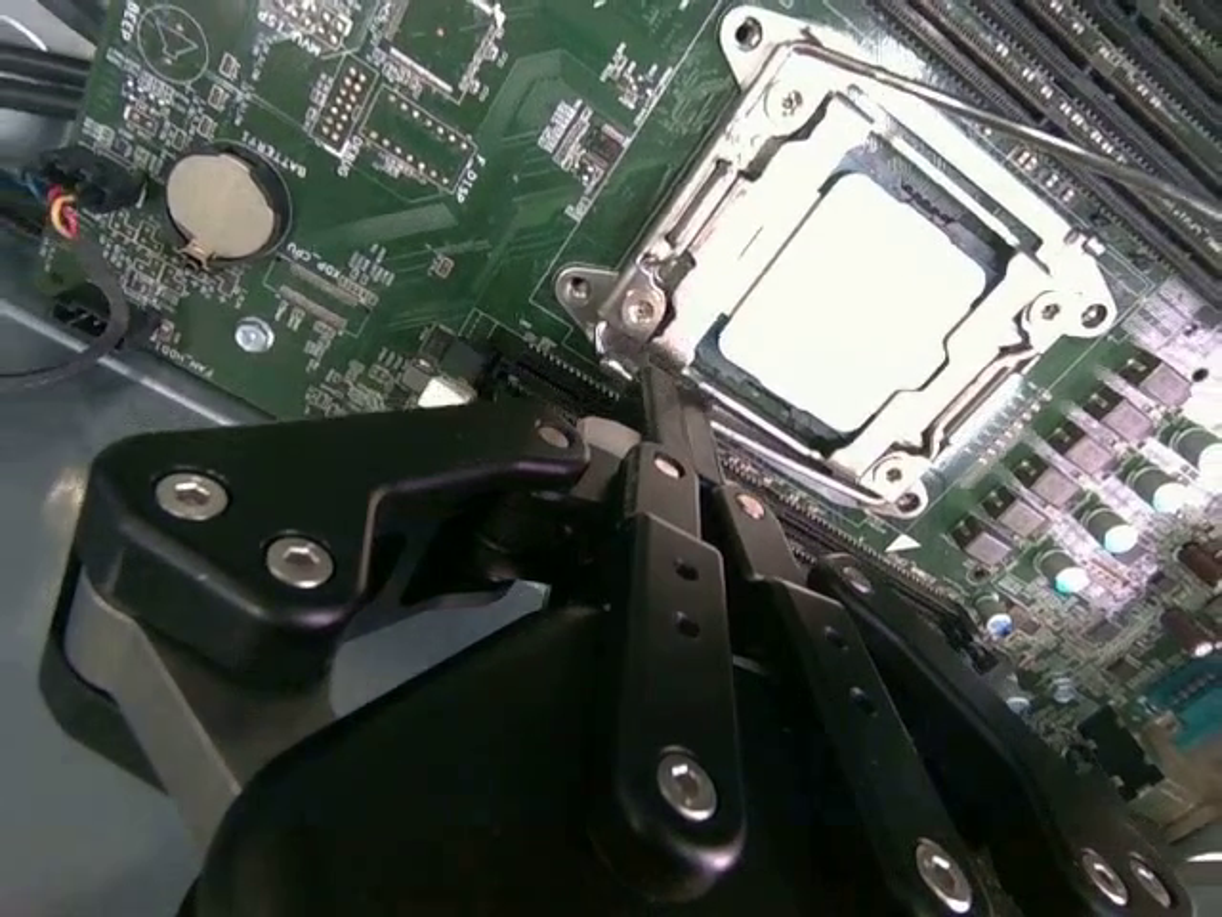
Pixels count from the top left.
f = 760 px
> Moving the cpu toward the green motherboard near (459, 136): is that a move to the left or to the right in this view?
left
> Which way along the image's horizontal axis does the green motherboard near (459, 136) need to go to meet the metal-framed socket? Reply with left or right.
right
> in the frame, does the coin battery sit left or right of the green motherboard near (459, 136)?
left
> Compared to the green motherboard near (459, 136), is the cpu down or up on screen?
down
> Robot gripper fingers open to 0.04 meters: is the coin battery narrow enough to fit between them?
yes
